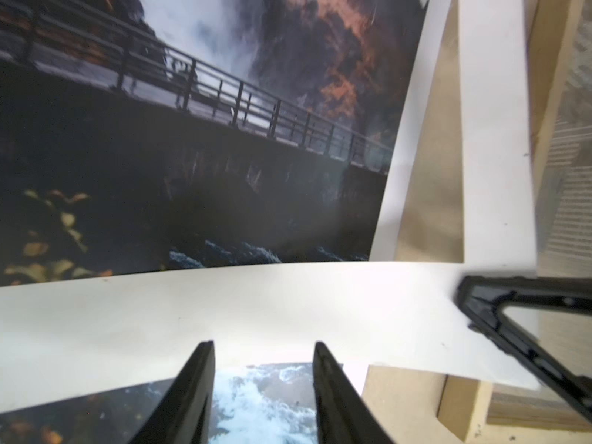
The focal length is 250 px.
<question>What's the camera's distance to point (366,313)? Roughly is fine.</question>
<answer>~14 centimetres</answer>
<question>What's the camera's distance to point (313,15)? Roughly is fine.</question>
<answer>~14 centimetres</answer>
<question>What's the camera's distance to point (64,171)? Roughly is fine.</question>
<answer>~10 centimetres</answer>
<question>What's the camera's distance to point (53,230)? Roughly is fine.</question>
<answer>~10 centimetres</answer>
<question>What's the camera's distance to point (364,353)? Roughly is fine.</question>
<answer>~14 centimetres</answer>
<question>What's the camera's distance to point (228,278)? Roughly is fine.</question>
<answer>~13 centimetres</answer>
